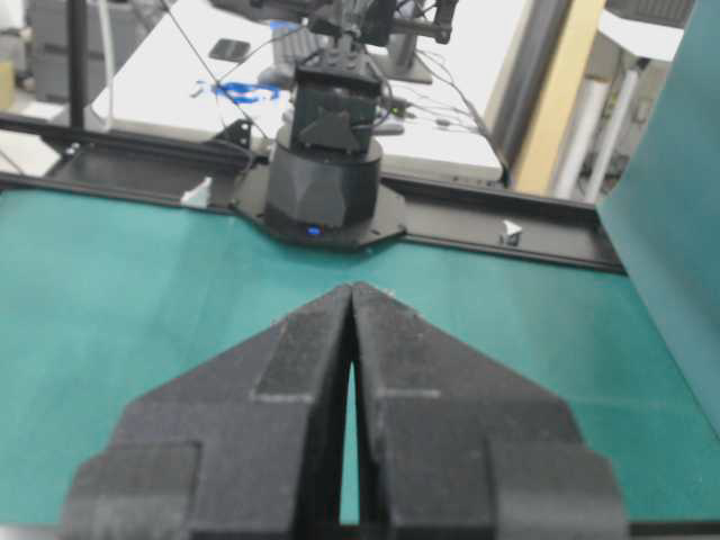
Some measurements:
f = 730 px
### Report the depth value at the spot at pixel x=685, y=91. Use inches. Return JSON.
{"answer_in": 30.2}

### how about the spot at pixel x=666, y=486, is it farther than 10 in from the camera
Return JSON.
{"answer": true}

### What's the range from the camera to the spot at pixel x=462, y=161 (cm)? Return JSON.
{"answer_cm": 107.3}

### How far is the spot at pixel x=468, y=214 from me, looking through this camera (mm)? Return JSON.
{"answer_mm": 876}

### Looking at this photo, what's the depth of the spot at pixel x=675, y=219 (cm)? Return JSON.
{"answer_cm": 74.2}

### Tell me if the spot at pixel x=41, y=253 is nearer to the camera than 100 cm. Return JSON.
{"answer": true}

